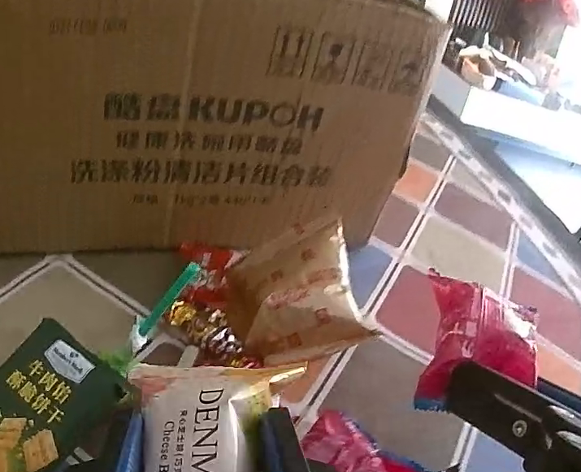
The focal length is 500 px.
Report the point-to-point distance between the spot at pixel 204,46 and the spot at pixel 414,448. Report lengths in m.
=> about 0.196 m
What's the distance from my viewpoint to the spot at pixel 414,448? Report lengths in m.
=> about 0.207 m
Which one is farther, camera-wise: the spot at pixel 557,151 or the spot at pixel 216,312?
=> the spot at pixel 557,151
